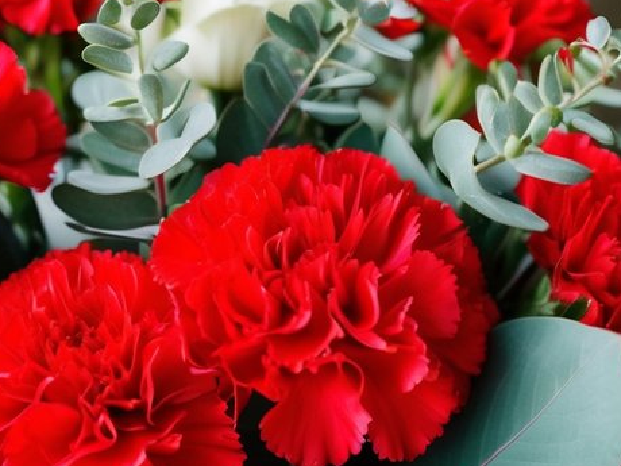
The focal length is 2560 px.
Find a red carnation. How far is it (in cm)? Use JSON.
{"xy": [328, 301], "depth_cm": 53.2}
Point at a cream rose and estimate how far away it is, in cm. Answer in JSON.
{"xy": [227, 22], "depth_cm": 60.5}
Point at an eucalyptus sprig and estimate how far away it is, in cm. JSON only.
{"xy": [128, 104], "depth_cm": 56.2}
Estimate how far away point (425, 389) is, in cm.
54.6
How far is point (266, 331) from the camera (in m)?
0.533
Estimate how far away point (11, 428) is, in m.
0.538
